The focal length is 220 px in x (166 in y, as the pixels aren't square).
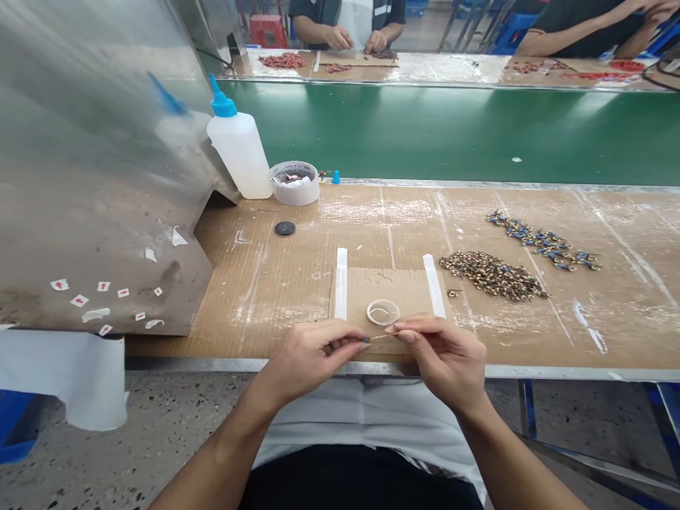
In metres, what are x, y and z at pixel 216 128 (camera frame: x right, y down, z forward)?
(-0.158, -0.214, 0.278)

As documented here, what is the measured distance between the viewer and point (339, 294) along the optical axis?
12.33 inches

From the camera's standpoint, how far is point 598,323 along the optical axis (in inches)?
12.53

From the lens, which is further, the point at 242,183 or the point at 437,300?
the point at 242,183

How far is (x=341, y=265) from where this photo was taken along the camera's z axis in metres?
0.339

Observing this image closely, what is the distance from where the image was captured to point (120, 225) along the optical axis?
0.176 m

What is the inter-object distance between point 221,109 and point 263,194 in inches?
6.33

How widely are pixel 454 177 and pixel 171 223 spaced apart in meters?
1.227

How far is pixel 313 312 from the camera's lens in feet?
0.987

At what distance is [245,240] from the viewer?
356 millimetres

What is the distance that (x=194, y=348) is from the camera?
26.8cm

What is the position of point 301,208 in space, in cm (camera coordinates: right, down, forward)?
(-7.0, -11.1, 40.1)

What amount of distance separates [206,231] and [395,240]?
0.315 metres

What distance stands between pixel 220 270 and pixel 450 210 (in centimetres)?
41.2

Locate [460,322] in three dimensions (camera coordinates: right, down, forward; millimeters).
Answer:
(159, 119, 304)

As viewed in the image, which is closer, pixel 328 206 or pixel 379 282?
pixel 379 282

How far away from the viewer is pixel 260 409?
20.6 centimetres

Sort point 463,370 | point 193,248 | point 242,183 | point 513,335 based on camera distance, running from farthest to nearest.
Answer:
point 242,183 > point 513,335 > point 193,248 > point 463,370

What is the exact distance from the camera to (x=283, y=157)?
4.142 ft

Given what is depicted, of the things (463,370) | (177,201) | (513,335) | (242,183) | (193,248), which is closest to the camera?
(463,370)

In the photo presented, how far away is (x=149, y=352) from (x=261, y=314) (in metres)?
0.141

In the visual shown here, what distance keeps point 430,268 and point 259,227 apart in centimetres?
28.6

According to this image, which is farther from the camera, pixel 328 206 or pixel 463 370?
pixel 328 206
